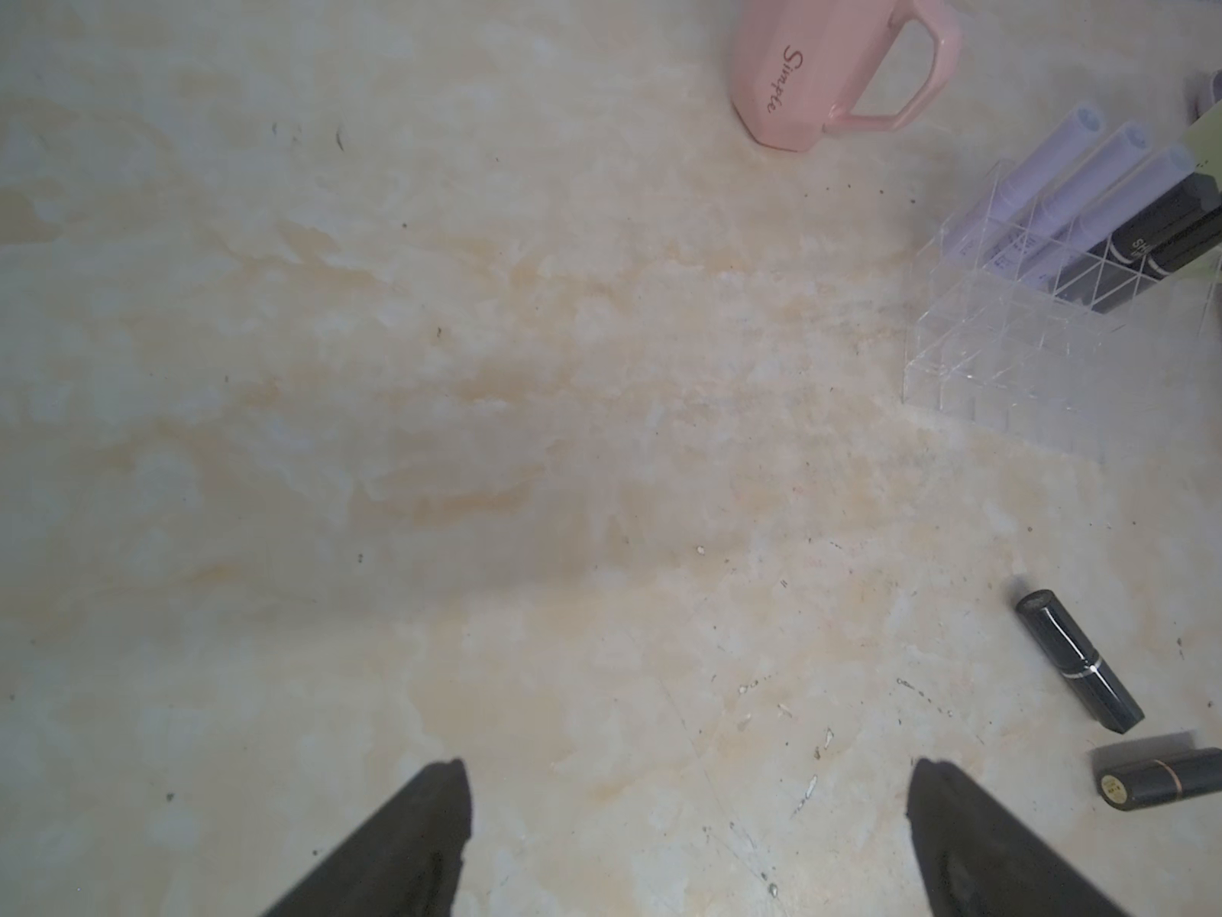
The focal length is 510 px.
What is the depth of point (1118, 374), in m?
0.341
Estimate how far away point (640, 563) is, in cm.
23.9
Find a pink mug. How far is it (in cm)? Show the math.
Position in the image: (812, 49)
Edge pixels: (731, 75), (951, 75)
Size in pixels = 951 - 731 = 220 px
Physical size ≈ 11.8 cm
Depth = focal length * physical size / size in pixels = 510 * 11.8 / 220 = 27.4 cm
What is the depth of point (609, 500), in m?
0.242
